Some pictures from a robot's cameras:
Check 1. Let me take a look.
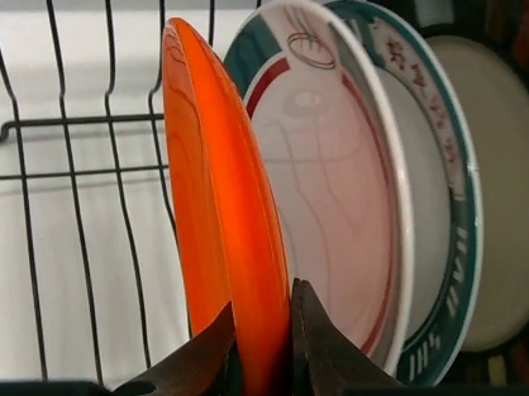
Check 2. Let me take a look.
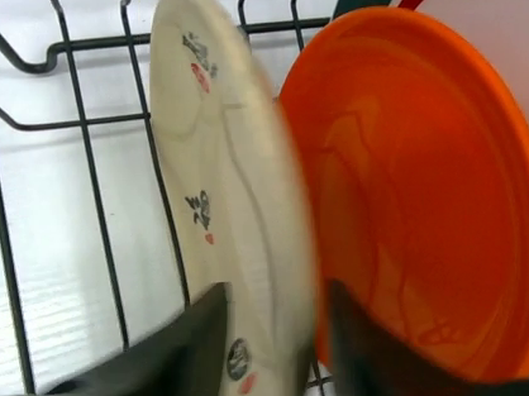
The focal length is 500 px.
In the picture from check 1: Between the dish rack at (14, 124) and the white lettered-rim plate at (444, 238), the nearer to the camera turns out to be the white lettered-rim plate.
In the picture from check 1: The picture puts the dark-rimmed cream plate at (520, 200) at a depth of 19.4cm.
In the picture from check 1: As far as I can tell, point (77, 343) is 29.0cm from the camera.
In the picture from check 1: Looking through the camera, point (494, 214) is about 20.7cm away.
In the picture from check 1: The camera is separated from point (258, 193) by 10.6cm.
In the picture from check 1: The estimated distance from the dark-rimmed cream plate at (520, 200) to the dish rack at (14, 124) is 29.2cm.
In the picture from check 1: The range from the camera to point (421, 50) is 18.6cm.
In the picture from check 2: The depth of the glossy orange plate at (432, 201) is 15.7cm.
